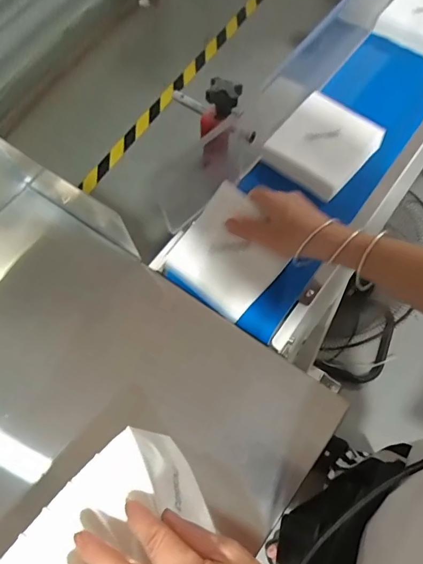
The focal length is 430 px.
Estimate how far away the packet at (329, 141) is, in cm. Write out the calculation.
Edge pixels: (284, 121), (359, 170)
Physical span: about 12.0 cm
Apparent span = sqrt((359 - 284)^2 + (170 - 121)^2) = 90 px
Depth = focal length * physical span / apparent span = 430 * 12.0 / 90 = 57.3 cm
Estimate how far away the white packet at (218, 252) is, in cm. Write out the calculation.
Edge pixels: (245, 194), (177, 278)
Physical span: about 12.6 cm
Apparent span = sqrt((245 - 177)^2 + (278 - 194)^2) = 108 px
Depth = focal length * physical span / apparent span = 430 * 12.6 / 108 = 50.2 cm
